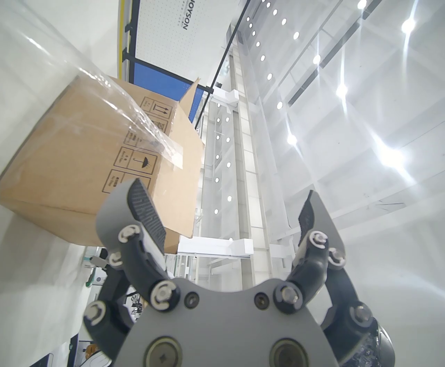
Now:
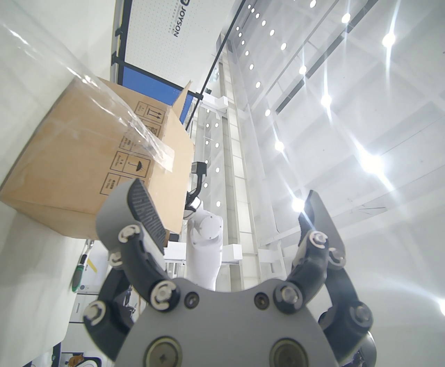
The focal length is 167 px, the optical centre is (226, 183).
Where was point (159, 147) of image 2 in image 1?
[166, 142]
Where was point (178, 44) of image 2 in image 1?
[188, 37]
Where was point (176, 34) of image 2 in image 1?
[185, 26]
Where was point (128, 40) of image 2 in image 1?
[138, 35]
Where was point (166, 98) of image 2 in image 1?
[174, 93]
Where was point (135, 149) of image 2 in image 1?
[141, 145]
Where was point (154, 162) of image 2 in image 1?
[161, 158]
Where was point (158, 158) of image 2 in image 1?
[165, 153]
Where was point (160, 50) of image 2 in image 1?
[169, 44]
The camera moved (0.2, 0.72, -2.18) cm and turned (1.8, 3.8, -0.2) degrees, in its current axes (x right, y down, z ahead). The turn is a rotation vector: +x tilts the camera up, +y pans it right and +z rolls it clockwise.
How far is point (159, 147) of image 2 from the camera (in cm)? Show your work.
In image 1: (166, 142)
Lens distortion: small
Corrected for the turn = (166, 142) rotated by (-1.8, -3.8, 0.2) degrees = (154, 146)
Parallax in x = 154 - 159 = -5 px, too small to triangulate
Depth: about 27.3 cm
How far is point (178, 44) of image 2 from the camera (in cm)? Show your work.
In image 1: (188, 37)
Lens distortion: too large to triangulate
Depth: about 181.5 cm
